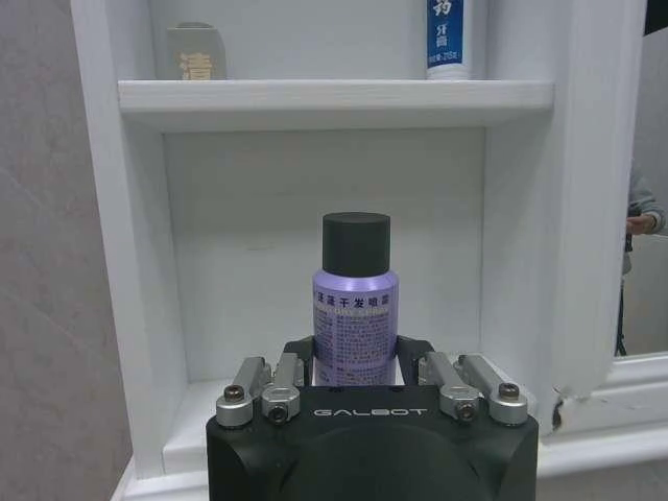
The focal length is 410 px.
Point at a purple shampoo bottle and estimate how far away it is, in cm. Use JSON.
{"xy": [355, 324], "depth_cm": 19.4}
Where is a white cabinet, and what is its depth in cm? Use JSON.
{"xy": [335, 96], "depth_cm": 23.9}
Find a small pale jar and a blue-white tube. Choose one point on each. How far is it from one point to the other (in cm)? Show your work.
Small pale jar: at (196, 52), depth: about 25.5 cm
Blue-white tube: at (451, 37), depth: about 30.5 cm
Difference across the image: about 17.8 cm
Depth difference = 30.5 - 25.5 = 5.0 cm
Total distance = sqrt(difference across the image^2 + depth difference^2) = sqrt(17.8^2 + 5.0^2) = 18.5 cm
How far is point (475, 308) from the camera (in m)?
0.378
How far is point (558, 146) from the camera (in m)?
0.258
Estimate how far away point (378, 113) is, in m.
0.259
